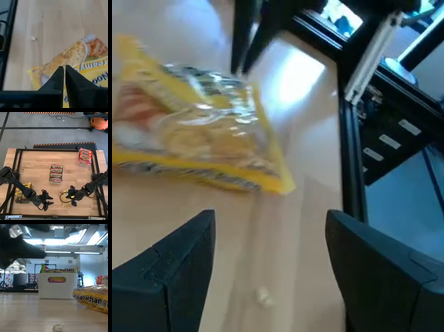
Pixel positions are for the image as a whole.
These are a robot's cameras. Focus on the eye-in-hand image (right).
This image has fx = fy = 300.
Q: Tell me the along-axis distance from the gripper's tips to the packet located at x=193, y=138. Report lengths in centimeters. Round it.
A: approximately 10 centimeters
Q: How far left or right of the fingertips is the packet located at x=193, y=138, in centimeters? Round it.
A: left by 4 centimeters
